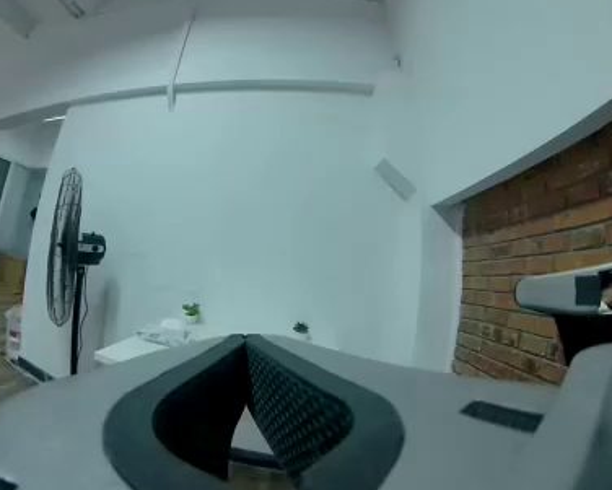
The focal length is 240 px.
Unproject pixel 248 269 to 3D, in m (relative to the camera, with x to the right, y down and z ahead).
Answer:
(-0.271, 0.121, 1.157)

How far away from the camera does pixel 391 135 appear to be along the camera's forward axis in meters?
1.158

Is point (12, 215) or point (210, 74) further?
point (12, 215)

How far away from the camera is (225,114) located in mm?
1221

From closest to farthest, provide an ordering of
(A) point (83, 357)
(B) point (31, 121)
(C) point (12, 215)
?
(A) point (83, 357)
(B) point (31, 121)
(C) point (12, 215)

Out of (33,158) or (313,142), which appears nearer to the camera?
(313,142)

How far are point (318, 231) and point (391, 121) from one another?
0.675 m

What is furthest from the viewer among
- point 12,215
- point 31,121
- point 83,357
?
point 12,215

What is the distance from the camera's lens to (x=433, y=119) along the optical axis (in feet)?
3.404

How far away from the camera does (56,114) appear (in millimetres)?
1170

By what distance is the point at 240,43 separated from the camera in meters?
1.211

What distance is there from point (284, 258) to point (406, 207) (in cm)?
64.2

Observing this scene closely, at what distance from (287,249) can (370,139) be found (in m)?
0.735

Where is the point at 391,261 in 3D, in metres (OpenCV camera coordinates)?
(0.412, 0.081, 1.215)

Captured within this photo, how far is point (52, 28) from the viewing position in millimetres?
1110

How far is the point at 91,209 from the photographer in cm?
110.8

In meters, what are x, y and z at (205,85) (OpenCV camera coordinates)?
(-0.554, -0.955, 1.190)

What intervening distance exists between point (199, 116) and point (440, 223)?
1.373 m

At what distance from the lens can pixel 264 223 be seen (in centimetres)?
118.3

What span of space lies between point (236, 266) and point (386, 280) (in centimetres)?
71.7

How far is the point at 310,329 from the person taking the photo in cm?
115.3

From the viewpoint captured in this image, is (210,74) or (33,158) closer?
(210,74)

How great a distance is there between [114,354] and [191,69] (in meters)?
1.569
